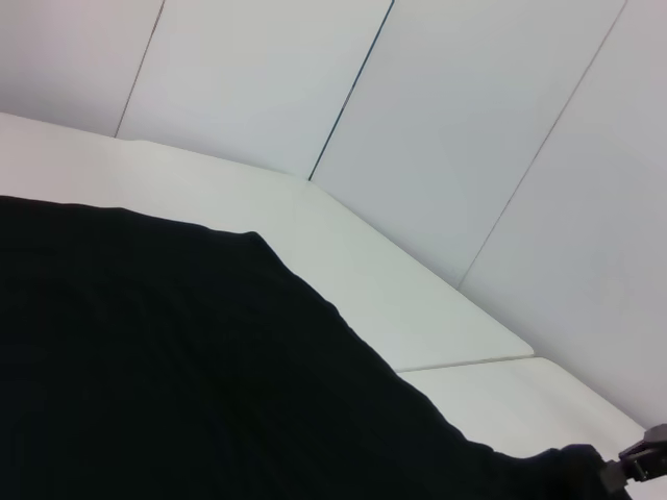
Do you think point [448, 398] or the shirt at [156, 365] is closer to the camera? The shirt at [156, 365] is nearer.
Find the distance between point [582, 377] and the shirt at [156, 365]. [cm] Looks like 67.6 centimeters.
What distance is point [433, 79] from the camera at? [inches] That's 43.5 inches.
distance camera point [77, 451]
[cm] About 37.6 centimeters.
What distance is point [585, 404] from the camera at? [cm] It's about 84.5 centimeters away.
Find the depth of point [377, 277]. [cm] Maybe 92.5 centimeters.
